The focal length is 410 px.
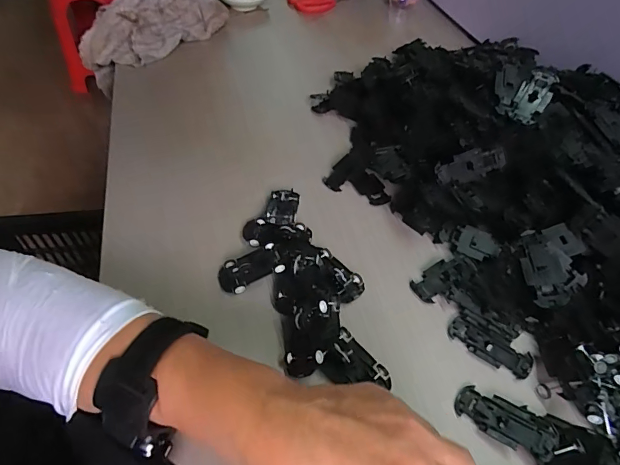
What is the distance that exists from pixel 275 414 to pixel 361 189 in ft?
0.946

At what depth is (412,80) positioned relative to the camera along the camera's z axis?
1.569 ft

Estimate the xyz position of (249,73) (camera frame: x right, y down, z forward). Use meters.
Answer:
(-0.090, -0.239, 0.618)

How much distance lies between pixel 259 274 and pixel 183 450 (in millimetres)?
142

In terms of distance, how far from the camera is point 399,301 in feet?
1.178

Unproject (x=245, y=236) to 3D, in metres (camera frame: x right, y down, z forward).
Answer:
(-0.062, 0.004, 0.398)

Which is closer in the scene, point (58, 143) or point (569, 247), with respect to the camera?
point (569, 247)

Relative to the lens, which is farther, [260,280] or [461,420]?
[260,280]

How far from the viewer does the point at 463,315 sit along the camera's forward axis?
349 mm

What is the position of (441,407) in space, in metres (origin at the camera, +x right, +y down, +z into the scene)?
(0.095, 0.127, 0.300)

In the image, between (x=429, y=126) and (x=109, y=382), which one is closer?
(x=109, y=382)

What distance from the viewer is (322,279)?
1.162 feet

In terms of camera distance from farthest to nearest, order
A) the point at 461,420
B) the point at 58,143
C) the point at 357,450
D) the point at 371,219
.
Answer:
1. the point at 58,143
2. the point at 371,219
3. the point at 461,420
4. the point at 357,450

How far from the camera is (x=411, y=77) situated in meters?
0.482

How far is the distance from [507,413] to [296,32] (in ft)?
2.081

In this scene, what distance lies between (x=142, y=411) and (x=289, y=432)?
0.270ft

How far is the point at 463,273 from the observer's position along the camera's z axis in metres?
0.368

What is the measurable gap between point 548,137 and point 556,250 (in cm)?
11.4

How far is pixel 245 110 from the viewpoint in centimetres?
57.5

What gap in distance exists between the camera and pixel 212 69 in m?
0.622

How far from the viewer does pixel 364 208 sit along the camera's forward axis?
16.95 inches

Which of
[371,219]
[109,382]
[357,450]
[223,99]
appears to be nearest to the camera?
[357,450]

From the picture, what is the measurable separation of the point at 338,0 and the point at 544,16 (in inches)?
18.11
